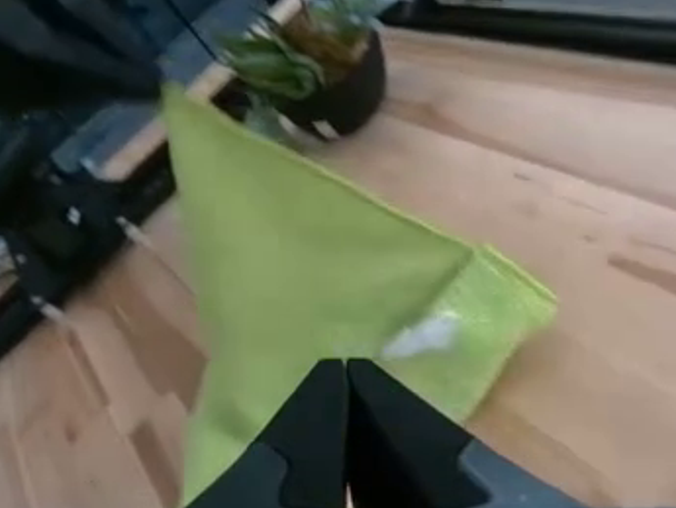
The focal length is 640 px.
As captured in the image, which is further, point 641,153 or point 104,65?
point 641,153

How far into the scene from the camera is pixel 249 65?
476 millimetres

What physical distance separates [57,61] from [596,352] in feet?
0.893

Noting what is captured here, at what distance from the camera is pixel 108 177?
68.9cm

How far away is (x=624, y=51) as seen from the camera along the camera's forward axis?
43.3 cm

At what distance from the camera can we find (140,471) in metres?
0.395

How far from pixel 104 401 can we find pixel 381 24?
42.0 cm

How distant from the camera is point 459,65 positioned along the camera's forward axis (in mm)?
513

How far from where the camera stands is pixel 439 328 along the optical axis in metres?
0.330

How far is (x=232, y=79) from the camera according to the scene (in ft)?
2.261

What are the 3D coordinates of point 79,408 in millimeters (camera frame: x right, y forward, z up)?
(-198, 468, -119)

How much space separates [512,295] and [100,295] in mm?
383

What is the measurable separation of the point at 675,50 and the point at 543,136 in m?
0.090

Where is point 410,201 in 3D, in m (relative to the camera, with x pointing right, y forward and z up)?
(0.048, 0.439, 0.036)

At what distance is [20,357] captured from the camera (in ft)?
1.838

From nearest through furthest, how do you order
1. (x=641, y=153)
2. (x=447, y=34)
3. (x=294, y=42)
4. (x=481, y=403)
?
(x=481, y=403), (x=641, y=153), (x=294, y=42), (x=447, y=34)

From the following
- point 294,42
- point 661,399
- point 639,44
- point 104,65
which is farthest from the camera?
point 294,42

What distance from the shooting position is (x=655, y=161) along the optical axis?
1.191ft

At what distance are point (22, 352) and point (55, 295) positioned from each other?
6.1 cm

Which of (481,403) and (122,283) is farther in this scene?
(122,283)

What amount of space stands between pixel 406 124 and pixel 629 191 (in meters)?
0.186

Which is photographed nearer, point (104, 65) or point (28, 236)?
point (104, 65)

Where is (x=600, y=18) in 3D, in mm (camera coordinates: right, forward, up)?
(178, 451, 160)
